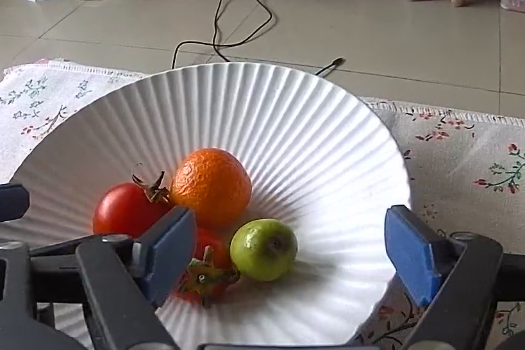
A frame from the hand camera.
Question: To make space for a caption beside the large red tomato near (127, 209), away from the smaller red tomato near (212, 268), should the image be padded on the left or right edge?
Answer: left

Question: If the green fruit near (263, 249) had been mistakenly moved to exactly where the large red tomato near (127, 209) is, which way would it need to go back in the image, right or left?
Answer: right

